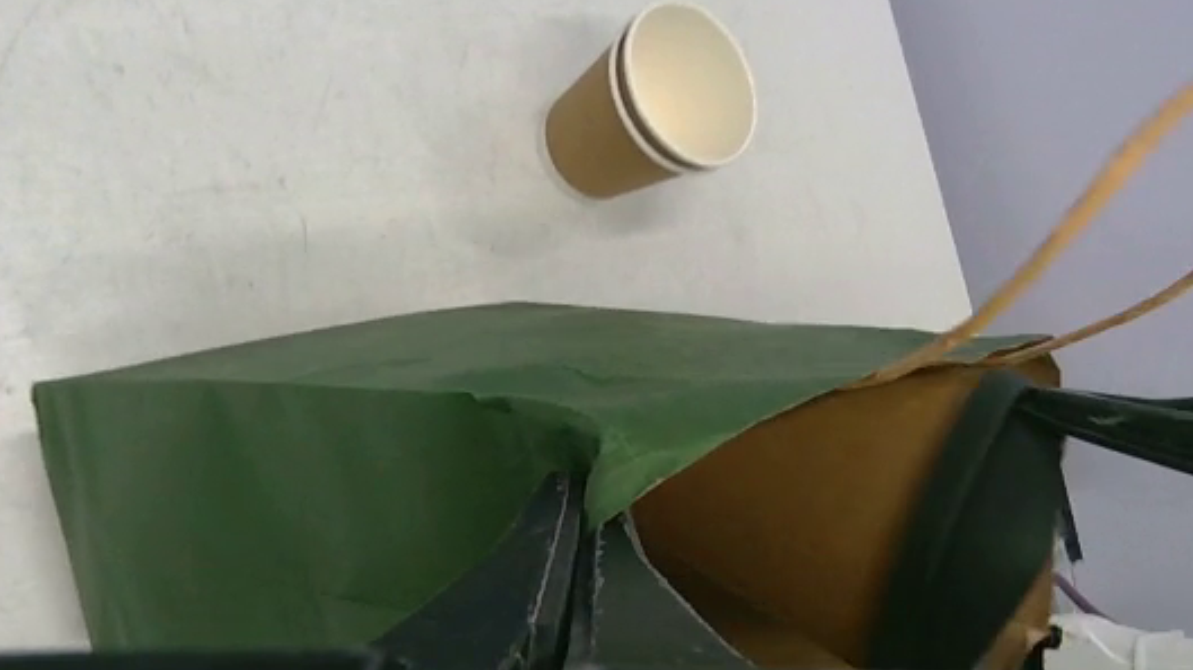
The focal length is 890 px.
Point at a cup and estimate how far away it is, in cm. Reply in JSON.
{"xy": [666, 107], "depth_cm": 43.9}
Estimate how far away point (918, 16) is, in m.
0.795
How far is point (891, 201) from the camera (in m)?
0.723
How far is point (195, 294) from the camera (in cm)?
39.2
